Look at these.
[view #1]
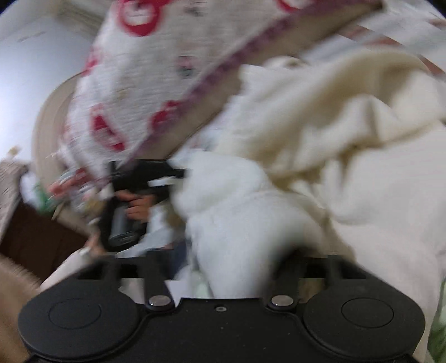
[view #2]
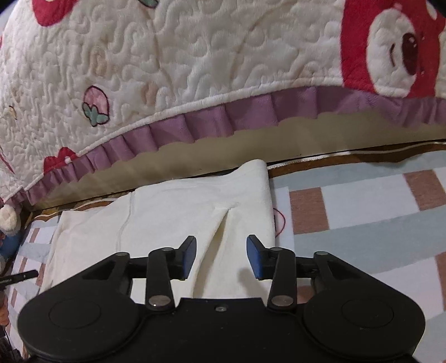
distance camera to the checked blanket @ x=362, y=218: 21.0 centimeters
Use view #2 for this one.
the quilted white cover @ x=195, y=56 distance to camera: 19.7 centimeters
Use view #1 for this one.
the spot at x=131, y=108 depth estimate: 62.3 centimeters
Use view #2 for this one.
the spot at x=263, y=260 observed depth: 9.9 centimeters
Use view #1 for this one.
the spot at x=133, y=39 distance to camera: 51.3 centimeters
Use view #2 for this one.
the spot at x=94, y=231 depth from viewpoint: 36.4 centimeters
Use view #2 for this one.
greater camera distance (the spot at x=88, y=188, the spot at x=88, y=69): the spot at x=88, y=188
